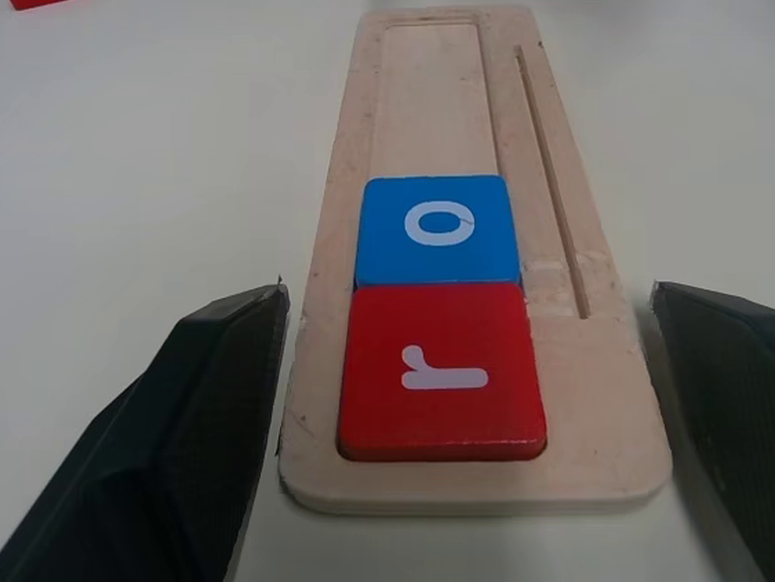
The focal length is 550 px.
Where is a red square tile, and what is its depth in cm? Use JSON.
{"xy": [441, 375], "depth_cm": 8.7}
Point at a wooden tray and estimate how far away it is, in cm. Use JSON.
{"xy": [450, 93], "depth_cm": 16.1}
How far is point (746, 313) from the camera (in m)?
0.076
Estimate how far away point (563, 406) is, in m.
0.088
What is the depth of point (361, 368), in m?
0.089
